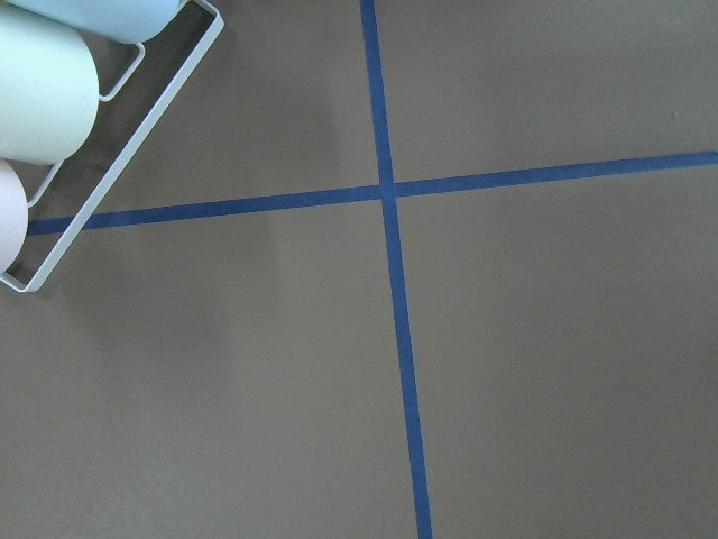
Question: Does the gap between the lens and pixel (x=338, y=74) exceed 30 inches? Answer yes or no.
Answer: no

Question: Does the gap between the lens and pixel (x=153, y=189) exceed 30 inches? Answer yes or no.
Answer: no

Question: Does the gap between the lens and pixel (x=509, y=372) exceed 20 inches? Answer yes or no.
Answer: no

Question: Does the gap between the lens and pixel (x=54, y=312) exceed 30 inches? Answer yes or no.
Answer: no

